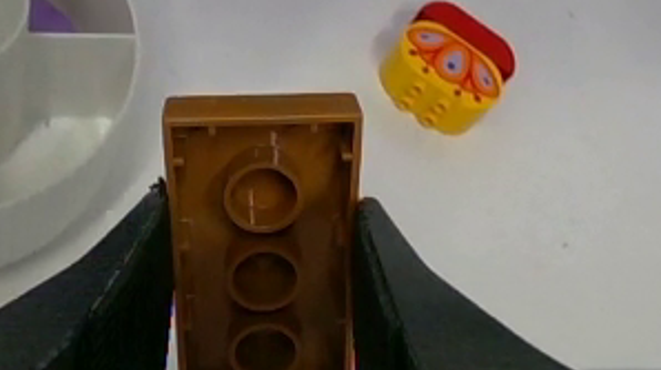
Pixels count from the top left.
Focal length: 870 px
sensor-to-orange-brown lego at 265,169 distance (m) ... 0.14
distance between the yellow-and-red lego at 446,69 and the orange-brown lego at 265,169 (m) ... 0.34
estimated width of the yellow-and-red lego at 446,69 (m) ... 0.06
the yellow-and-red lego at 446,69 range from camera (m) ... 0.47
